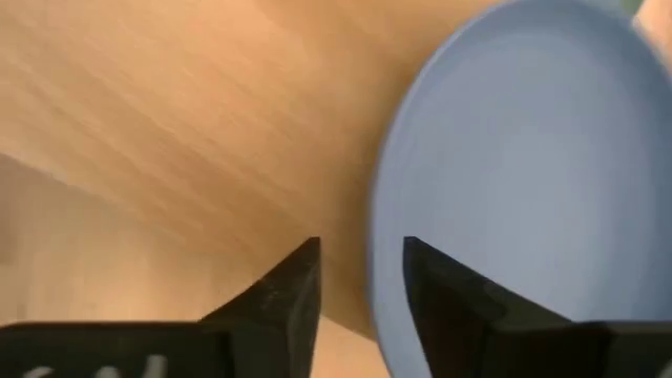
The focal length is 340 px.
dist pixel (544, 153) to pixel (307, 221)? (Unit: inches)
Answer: 5.3 in
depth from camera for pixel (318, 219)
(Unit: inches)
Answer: 5.3 in
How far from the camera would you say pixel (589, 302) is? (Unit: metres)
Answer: 0.183 m
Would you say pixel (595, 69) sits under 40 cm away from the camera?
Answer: yes
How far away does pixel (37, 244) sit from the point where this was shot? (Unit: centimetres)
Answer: 14.1 cm
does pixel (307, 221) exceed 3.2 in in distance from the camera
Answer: yes
